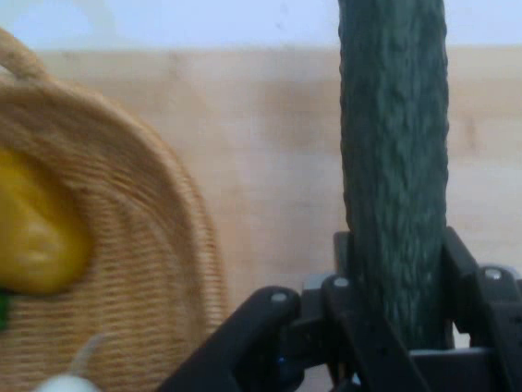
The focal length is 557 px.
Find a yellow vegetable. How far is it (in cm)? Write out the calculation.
Location: (35, 235)
Edges: (46, 172), (46, 294)
Size in pixels = 294 − 172 = 122 px
Real size ≈ 7.0 cm
Depth = focal length × real size ÷ size in pixels = 557 × 7.0 ÷ 122 = 32.0 cm
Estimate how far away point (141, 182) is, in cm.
32.4
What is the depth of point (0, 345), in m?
0.337
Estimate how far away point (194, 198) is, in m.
0.268
